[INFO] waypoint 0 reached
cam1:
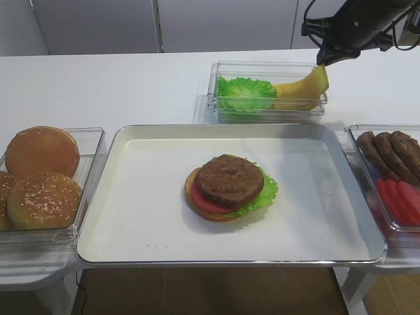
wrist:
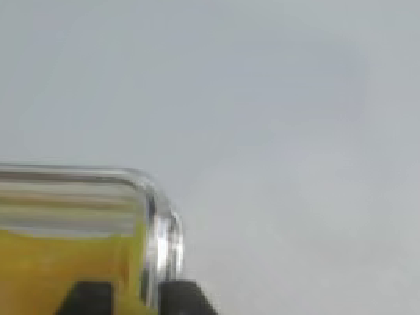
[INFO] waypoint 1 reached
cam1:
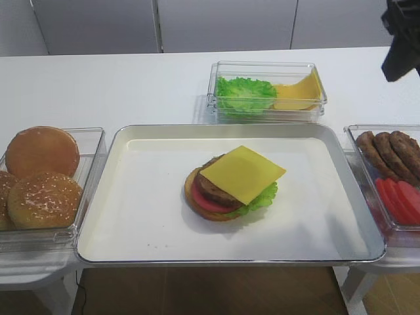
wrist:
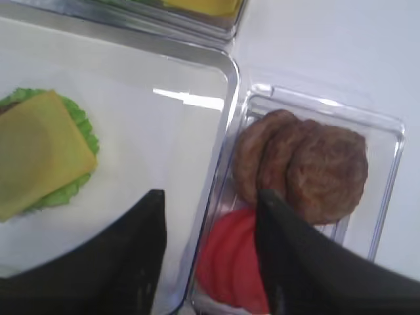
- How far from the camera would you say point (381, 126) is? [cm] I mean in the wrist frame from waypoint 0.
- I'd say 21.7 cm.
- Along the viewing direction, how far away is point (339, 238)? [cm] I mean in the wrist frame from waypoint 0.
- Estimated at 21.0 cm.
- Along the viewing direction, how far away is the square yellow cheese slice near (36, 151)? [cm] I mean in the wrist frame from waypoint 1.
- That's 27.2 cm.
